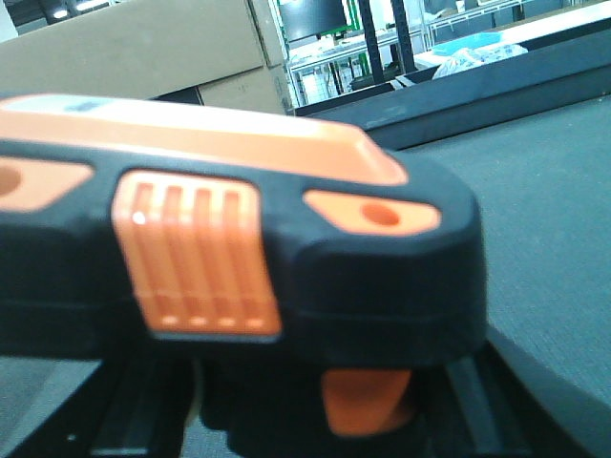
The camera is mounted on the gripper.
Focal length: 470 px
When point (22, 135) and point (199, 44) are compared by distance to the camera, the closer is point (22, 135).
Point (570, 380) lies at roughly 244 mm from the camera.
The range from the camera to point (185, 214) is 62 mm.
In this image, the depth of point (565, 338) is roughly 263 mm.
The depth of point (441, 397) is 82 mm.
